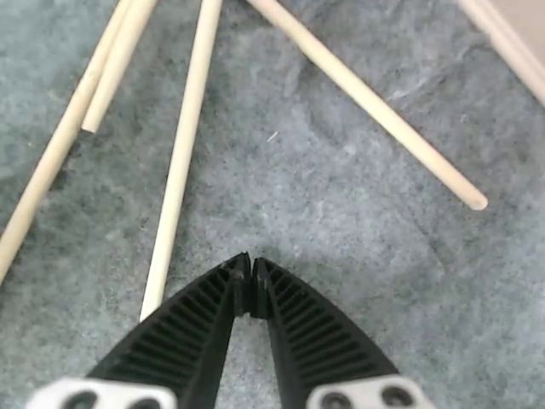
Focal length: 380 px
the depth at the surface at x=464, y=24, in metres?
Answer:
0.12
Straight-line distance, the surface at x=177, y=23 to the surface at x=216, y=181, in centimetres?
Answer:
5
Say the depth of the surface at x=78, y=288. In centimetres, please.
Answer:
13
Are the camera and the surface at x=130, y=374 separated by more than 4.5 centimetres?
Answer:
yes
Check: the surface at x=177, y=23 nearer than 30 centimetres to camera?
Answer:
yes
